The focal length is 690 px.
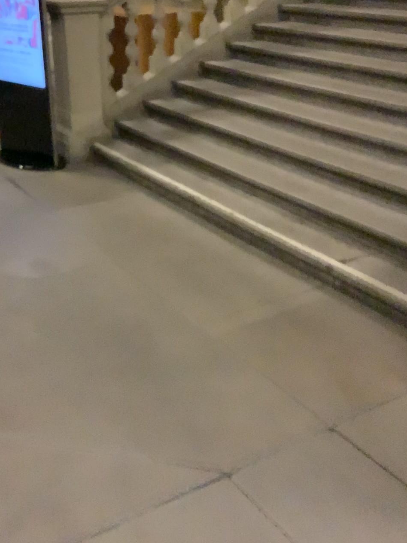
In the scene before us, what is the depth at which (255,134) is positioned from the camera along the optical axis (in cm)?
490

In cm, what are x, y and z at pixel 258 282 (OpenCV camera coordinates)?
(30, 6, 376)

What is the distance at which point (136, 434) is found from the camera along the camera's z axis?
8.55 feet

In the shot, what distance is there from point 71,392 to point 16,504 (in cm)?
63

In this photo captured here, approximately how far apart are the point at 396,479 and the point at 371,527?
249mm

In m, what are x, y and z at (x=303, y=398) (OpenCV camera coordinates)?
(0.40, 0.50, 2.82)

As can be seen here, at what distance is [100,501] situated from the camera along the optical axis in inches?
90.0

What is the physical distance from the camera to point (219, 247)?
419 centimetres

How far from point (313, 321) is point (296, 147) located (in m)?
1.65

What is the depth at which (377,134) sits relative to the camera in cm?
430

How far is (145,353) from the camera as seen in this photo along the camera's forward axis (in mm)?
3102

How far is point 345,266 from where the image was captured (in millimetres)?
3665

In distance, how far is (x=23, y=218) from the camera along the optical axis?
457 centimetres

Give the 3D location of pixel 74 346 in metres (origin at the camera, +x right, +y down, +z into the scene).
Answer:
(-0.58, 0.34, 3.14)

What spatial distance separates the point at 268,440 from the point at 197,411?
0.31m

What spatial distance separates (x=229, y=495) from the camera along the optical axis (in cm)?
232
